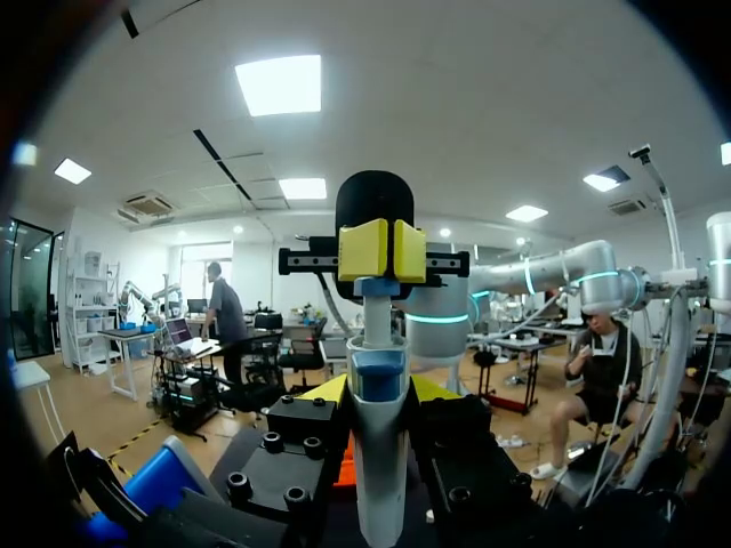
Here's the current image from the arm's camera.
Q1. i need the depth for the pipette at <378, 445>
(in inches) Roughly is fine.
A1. 4 in

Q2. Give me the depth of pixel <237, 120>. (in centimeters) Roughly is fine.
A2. 142 cm

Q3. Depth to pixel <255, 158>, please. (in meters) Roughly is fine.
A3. 2.07 m

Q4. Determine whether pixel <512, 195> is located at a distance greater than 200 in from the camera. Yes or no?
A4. no

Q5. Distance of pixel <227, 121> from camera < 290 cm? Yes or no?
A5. yes

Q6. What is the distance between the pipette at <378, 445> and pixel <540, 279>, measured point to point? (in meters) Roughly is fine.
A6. 0.61 m

